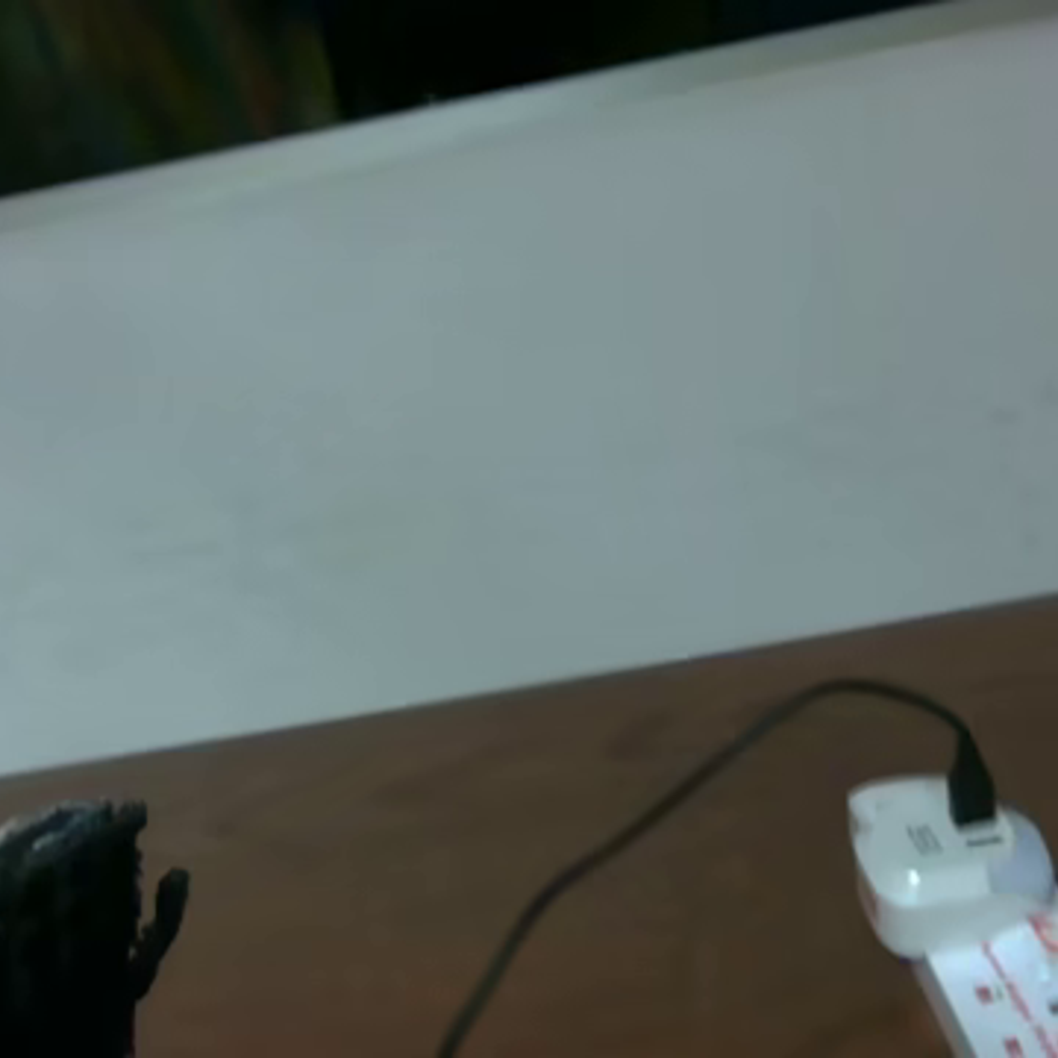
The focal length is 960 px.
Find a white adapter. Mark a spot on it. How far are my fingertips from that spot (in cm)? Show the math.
Where the fingertips would meet: pixel (582, 875), depth ≈ 9.5 cm
White adapter: pixel (956, 880), depth ≈ 34.6 cm
Ahead = object depth − fingertip depth = 34.6 − 9.5 = 25.1 cm
Right of the fingertips ≈ 13.6 cm
Down from the fingertips ≈ 9.4 cm
Total distance = √(ahead² + right² + down²) = √(25.1² + 13.6² + 9.4²) = 30.1 cm
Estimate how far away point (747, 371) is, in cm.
59.5
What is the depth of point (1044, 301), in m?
0.58
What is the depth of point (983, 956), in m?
0.35
